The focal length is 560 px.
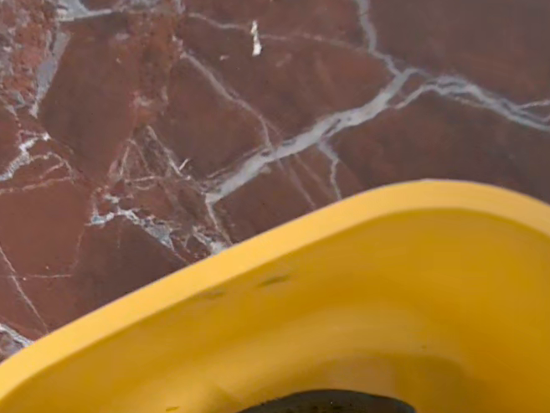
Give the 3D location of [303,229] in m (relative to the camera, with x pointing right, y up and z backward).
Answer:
(0.005, -0.005, -0.121)

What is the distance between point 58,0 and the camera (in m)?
0.21

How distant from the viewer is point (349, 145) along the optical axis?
8.01 inches

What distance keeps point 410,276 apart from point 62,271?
105 mm

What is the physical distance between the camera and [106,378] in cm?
12.8

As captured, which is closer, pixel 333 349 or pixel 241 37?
pixel 333 349

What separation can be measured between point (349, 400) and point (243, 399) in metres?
0.03

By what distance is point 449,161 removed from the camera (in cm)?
20.6

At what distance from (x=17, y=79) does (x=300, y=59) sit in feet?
0.32

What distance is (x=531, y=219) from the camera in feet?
0.42

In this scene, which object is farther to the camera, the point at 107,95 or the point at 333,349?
the point at 107,95

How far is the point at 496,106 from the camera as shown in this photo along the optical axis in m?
0.21

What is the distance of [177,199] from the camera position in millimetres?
189

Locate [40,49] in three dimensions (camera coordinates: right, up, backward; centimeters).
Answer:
(-8.3, 5.1, -20.1)

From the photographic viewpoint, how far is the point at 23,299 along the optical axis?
17.1cm

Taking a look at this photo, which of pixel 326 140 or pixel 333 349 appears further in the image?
pixel 326 140

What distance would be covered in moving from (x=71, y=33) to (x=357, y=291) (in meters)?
0.13

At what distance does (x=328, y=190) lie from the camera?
19.7 centimetres

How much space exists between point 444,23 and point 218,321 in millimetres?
139

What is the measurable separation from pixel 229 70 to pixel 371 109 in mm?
50

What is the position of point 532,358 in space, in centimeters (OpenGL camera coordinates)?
(6.2, -3.6, -14.9)
